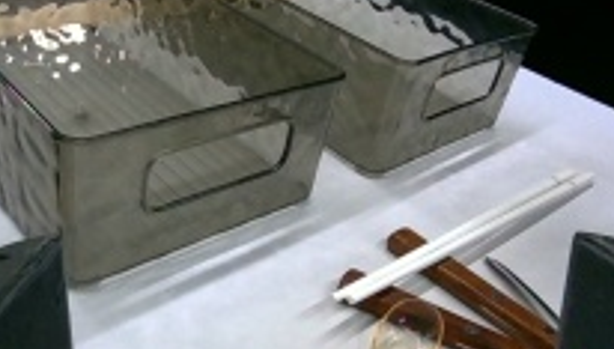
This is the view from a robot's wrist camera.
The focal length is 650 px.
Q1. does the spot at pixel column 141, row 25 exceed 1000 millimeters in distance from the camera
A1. No

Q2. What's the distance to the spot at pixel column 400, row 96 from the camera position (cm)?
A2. Roughly 37.1 centimeters.

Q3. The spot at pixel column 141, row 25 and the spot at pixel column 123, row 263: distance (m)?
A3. Best guess: 0.227 meters.

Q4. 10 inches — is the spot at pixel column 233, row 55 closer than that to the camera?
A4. No

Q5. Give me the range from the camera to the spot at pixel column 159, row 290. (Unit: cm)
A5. The camera is 28.2 centimeters from the spot at pixel column 159, row 290.

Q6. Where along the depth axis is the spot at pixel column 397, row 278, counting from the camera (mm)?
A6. Around 309 millimeters.

